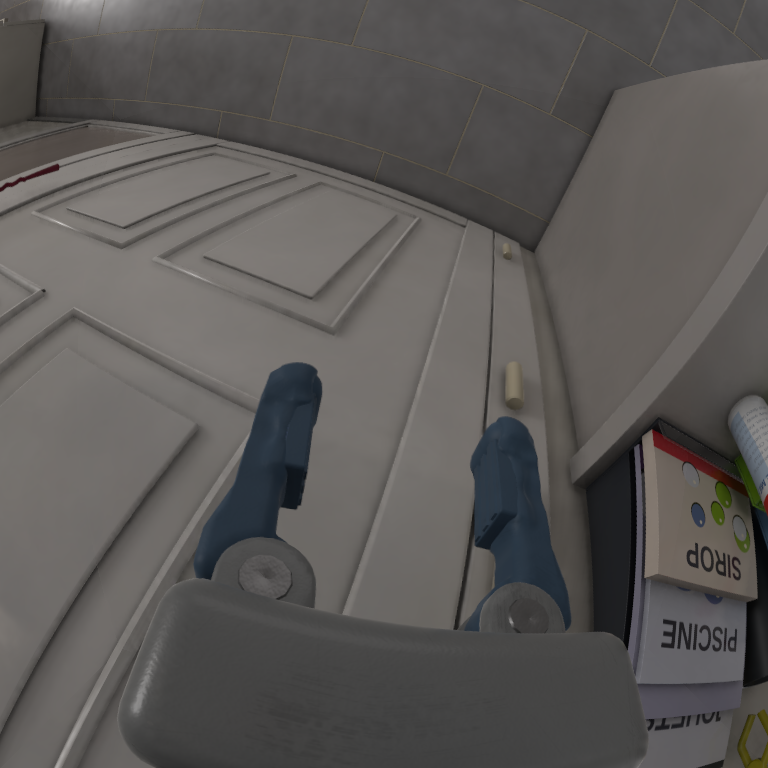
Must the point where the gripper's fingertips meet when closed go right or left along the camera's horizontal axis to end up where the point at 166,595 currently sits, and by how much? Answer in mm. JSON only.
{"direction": "left", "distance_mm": 33}

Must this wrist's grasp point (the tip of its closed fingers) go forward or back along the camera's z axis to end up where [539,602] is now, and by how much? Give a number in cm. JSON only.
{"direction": "back", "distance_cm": 5.6}

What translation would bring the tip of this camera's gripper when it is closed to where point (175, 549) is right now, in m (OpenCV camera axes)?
(-0.155, 0.107, 0.113)

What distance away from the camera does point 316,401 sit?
10.9cm

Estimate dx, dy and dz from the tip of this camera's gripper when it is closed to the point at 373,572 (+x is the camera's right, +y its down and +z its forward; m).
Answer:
(-0.013, 0.130, 0.148)

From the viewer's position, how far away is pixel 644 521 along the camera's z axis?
291 mm

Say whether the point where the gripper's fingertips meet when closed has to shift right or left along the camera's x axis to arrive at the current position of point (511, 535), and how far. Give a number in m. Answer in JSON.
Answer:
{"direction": "right", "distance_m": 0.026}

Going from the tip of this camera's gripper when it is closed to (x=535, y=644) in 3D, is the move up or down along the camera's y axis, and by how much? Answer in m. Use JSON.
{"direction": "down", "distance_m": 0.025}

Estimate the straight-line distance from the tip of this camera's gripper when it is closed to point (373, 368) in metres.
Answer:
0.338

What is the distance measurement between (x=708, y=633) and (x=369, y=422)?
1.365ft

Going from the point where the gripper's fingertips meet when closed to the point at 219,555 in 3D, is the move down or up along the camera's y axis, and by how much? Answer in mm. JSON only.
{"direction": "down", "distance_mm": 19}

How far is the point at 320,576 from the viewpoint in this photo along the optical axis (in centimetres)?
26.5

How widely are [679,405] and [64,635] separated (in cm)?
55.3

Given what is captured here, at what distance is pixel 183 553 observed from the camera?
0.772ft

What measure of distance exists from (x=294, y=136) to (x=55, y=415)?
3.776 ft

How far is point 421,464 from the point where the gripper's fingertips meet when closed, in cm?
25.0

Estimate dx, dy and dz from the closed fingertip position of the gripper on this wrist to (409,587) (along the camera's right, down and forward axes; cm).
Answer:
(1.4, 14.2, 14.6)

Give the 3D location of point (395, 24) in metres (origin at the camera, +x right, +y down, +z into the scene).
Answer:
(0.033, -1.027, 0.782)

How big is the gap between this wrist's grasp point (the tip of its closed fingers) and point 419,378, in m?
0.352

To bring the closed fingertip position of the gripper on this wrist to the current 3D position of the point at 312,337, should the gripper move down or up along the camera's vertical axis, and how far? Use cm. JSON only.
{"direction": "up", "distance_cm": 6.8}
